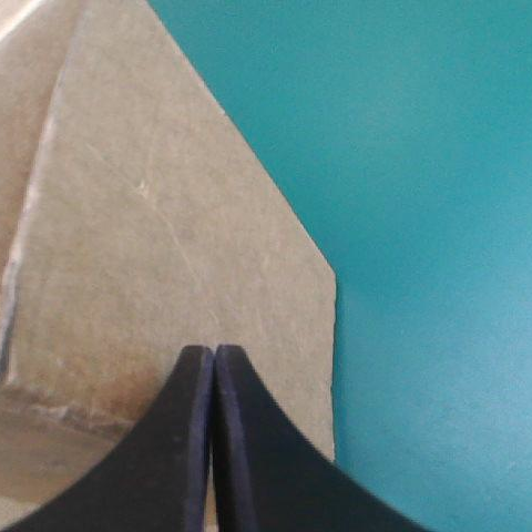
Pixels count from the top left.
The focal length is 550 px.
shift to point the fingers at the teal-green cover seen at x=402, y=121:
Right: 9.6 cm, up: 3.2 cm.
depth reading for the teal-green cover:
27.3 cm.
